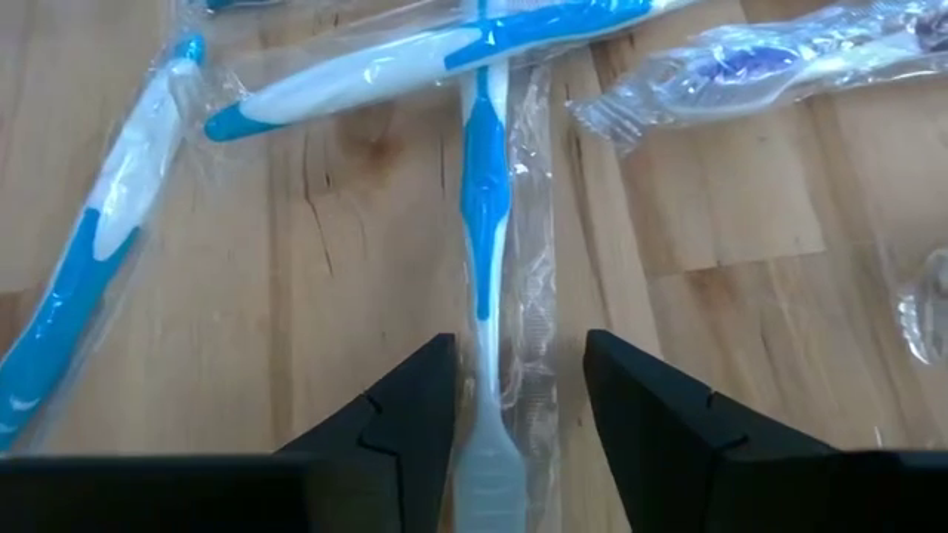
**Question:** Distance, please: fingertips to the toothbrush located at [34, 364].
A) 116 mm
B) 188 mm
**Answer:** A)

